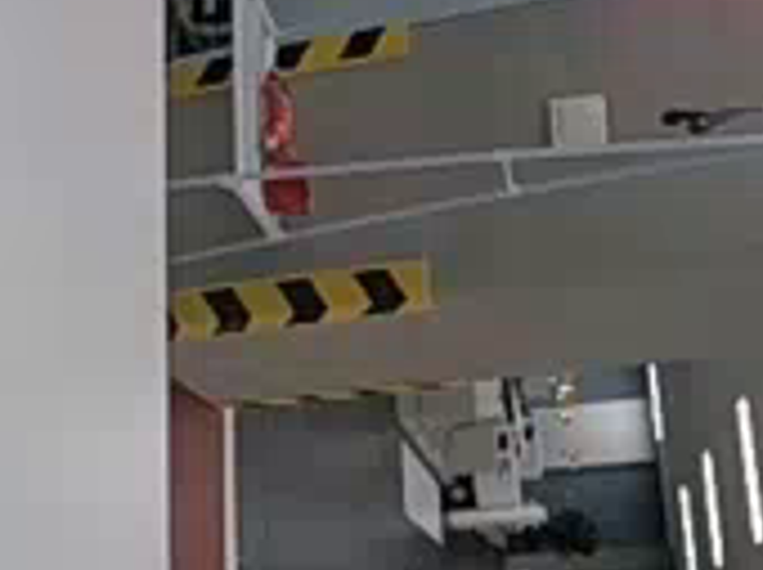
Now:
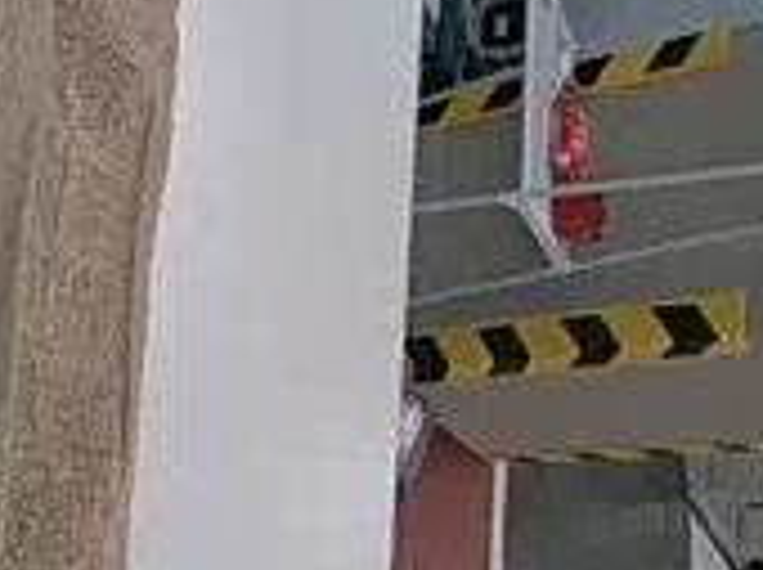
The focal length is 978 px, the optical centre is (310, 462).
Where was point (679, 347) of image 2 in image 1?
[376, 307]
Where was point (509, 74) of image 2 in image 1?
[219, 53]
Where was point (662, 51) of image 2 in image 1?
[351, 41]
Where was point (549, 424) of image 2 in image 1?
[271, 375]
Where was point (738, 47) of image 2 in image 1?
[416, 42]
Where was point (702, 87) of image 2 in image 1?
[387, 75]
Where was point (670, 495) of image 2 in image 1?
[383, 424]
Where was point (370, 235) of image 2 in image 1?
[147, 323]
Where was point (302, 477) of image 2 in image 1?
[121, 490]
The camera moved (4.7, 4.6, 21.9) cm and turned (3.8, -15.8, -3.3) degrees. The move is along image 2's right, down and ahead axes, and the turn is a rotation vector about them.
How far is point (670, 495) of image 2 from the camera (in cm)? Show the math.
Same point in image 1: (383, 424)
Lens distortion: small
Corrected for the turn = (383, 424) rotated by (-3.8, 15.8, 3.3) degrees = (668, 502)
Parallax in y = 502 - 495 = 7 px, too small to triangulate
Depth by eye: about 573.1 cm
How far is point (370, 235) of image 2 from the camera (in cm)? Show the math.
Same point in image 1: (147, 323)
Lens distortion: small
Corrected for the turn = (147, 323) rotated by (-3.8, 15.8, 3.3) degrees = (425, 388)
Parallax in y = 388 - 235 = 153 px
Pixels from centre = 388 - 462 = -74 px
Depth = (focal length * move down - pixels from centre * move ahead) / parallax = (978 * 4.6 - (-74) * 21.9) / 153 = (4498.8 - (-1620.6)) / 153 = 6119.4 / 153 = 40.0 cm
